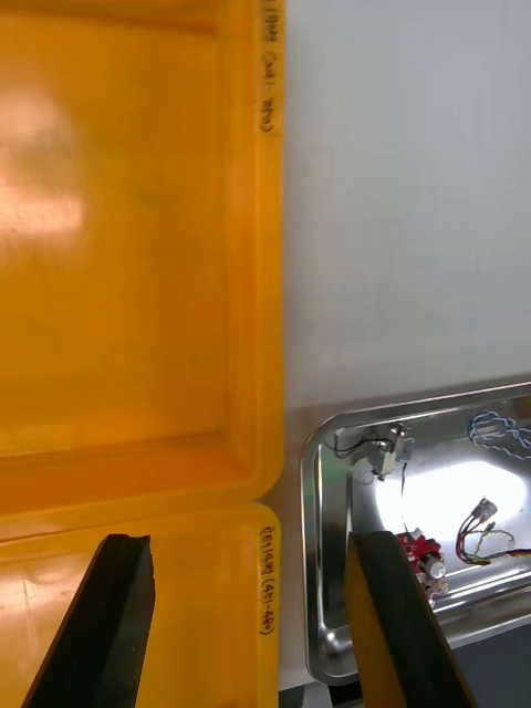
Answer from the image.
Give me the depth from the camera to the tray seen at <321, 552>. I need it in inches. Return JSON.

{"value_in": 14.8}

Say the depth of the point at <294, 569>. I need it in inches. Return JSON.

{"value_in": 14.7}

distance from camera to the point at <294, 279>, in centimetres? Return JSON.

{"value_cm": 31.9}

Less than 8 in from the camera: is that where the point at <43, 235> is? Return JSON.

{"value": false}

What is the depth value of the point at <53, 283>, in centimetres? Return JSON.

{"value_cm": 27.4}

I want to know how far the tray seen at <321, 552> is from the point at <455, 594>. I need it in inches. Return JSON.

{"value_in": 6.6}

